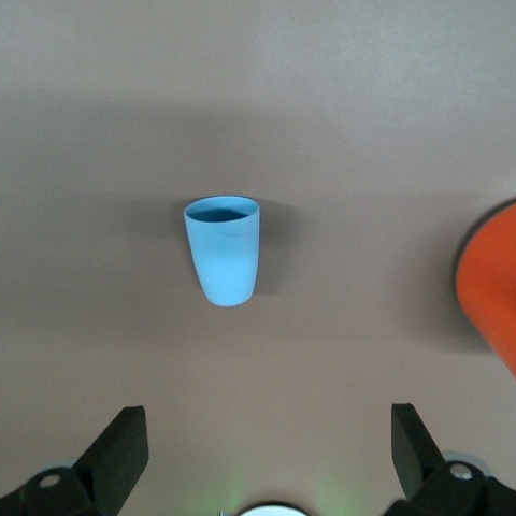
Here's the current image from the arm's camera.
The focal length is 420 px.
Q: Not the length, the width: how wide is the light-blue cup, in m?
A: 0.07 meters
Q: How much does the light-blue cup measure along its longest side, in m?
A: 0.12 meters
